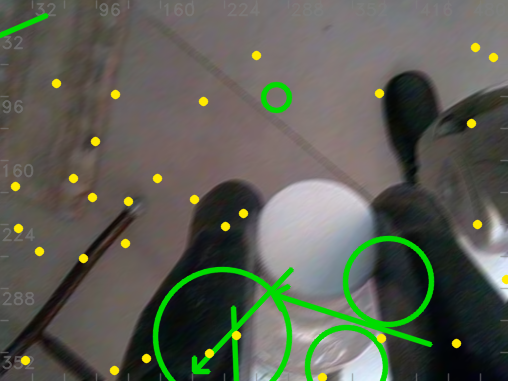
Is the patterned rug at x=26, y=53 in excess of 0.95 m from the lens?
no
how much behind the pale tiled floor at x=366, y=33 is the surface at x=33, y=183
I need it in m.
0.156 m
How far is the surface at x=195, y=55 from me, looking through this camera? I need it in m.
0.639 m
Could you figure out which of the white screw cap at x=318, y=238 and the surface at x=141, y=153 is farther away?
the surface at x=141, y=153
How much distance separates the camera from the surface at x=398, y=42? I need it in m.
0.577 m
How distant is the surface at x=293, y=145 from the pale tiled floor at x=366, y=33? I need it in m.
0.187 m
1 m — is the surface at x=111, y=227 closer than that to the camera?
yes
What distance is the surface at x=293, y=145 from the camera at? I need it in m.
0.639 m
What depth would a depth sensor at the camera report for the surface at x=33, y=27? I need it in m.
0.671 m
